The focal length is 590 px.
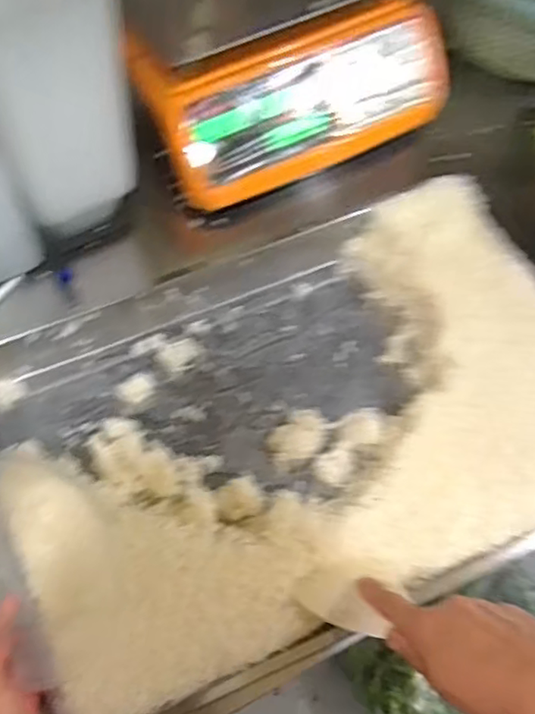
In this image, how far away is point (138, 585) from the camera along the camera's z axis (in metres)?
0.453

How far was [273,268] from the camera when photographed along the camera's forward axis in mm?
700

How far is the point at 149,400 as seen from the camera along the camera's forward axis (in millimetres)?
606

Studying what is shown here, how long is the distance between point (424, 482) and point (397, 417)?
74 millimetres

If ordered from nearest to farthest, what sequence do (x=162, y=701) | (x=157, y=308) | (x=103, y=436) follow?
1. (x=162, y=701)
2. (x=103, y=436)
3. (x=157, y=308)

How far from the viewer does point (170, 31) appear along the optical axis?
35.47 inches

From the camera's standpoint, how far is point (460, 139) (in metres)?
0.849

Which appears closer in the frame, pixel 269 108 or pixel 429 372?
pixel 429 372

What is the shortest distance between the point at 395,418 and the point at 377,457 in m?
0.042

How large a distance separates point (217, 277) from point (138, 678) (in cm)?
42.5

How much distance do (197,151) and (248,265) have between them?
0.139 metres

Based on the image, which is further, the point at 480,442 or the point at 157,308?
the point at 157,308

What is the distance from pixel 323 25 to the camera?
76.6 cm

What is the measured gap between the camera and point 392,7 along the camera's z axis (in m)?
0.791

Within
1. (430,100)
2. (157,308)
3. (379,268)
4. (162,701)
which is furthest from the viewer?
(430,100)

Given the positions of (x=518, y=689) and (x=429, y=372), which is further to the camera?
(x=429, y=372)

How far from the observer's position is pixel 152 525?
483 millimetres

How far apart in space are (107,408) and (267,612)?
265 mm

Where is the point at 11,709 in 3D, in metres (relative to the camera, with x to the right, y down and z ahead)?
(-0.173, 0.238, 0.345)

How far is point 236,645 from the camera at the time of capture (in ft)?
1.468

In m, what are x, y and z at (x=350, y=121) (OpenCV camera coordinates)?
(0.091, -0.267, 0.791)

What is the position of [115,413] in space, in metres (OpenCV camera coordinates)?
(-0.158, 0.060, 0.593)

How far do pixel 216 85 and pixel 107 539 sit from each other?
1.680 feet
